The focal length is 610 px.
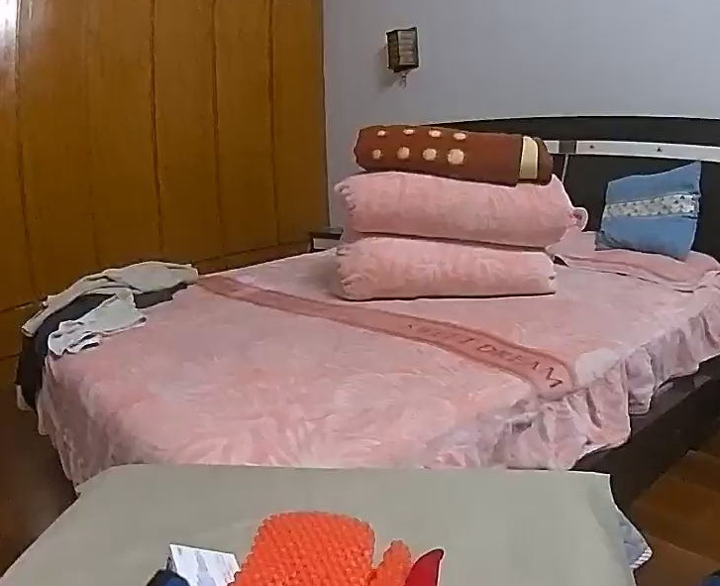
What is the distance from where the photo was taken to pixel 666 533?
1.203 meters

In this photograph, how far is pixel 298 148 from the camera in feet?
12.596

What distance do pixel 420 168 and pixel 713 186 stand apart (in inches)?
46.31

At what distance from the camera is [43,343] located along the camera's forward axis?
157.8 centimetres

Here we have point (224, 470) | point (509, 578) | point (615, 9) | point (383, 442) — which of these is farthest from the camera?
point (615, 9)

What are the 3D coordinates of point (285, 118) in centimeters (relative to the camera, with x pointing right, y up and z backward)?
(-48.6, 111.3, -375.0)

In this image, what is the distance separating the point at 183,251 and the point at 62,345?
2.009 m

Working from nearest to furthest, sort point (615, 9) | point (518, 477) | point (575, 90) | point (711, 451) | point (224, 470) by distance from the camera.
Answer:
1. point (518, 477)
2. point (224, 470)
3. point (711, 451)
4. point (615, 9)
5. point (575, 90)

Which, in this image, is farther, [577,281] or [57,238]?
[57,238]

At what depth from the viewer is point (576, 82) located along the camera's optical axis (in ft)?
8.057

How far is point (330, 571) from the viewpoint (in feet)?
1.277

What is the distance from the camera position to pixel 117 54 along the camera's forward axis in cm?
300.6

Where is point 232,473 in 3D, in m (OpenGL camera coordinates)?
(-0.150, -0.200, -0.667)

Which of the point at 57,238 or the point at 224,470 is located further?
the point at 57,238

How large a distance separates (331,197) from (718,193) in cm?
256.9

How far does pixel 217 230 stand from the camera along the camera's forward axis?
3.574 meters

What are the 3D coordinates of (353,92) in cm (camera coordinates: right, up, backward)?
(-7.1, 125.9, -368.5)

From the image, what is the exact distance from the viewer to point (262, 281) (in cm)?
210.2

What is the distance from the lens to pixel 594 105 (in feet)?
7.886

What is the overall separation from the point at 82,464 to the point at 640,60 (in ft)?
7.890

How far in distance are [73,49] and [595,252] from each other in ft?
9.113

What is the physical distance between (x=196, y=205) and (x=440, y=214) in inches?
88.23

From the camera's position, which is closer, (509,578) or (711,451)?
(509,578)
